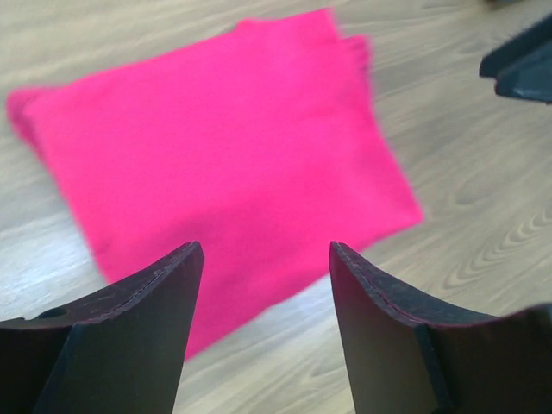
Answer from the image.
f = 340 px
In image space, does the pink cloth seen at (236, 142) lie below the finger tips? No
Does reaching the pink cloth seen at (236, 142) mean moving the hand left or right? Left
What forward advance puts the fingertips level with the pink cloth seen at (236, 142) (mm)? Around 120 millimeters
